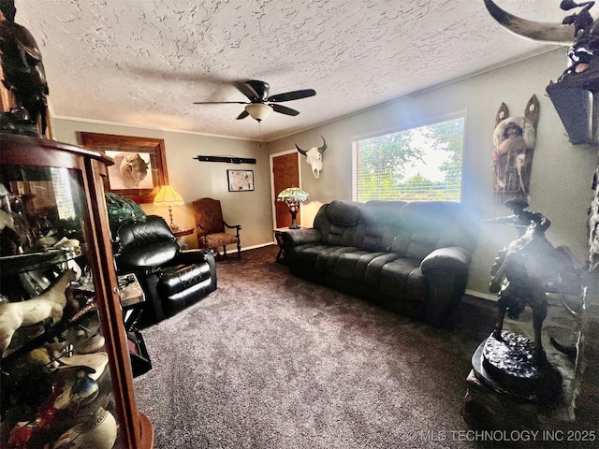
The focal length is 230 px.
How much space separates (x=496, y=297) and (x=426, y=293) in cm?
108

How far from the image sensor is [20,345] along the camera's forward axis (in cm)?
68

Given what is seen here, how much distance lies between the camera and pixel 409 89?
9.26ft

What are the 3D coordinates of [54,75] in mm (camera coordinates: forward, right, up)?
(2141, -2239, 1365)

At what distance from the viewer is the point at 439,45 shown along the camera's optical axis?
6.35 ft

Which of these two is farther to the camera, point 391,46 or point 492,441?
point 391,46

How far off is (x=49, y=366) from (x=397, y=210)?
313cm

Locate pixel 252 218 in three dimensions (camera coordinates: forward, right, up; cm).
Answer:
(530, -107, 14)

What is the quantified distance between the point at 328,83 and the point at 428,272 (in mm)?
2197

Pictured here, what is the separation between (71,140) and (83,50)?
2.22 metres

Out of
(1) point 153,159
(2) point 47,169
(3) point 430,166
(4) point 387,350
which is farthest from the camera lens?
(1) point 153,159

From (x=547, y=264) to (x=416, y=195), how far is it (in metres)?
2.31

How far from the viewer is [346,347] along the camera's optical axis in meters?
1.85

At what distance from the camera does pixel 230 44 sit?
1814 mm

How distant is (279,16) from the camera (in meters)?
1.54

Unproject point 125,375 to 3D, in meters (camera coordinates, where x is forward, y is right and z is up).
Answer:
(0.90, -0.67, -0.58)

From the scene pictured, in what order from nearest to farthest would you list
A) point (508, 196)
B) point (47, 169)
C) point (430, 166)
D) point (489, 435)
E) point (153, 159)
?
1. point (47, 169)
2. point (489, 435)
3. point (508, 196)
4. point (430, 166)
5. point (153, 159)

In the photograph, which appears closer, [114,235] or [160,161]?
[114,235]

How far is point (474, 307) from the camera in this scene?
7.89 feet

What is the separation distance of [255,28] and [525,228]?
6.76 ft

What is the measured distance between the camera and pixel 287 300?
268 centimetres

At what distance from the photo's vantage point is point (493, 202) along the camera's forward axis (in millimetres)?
2463

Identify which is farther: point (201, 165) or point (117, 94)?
point (201, 165)
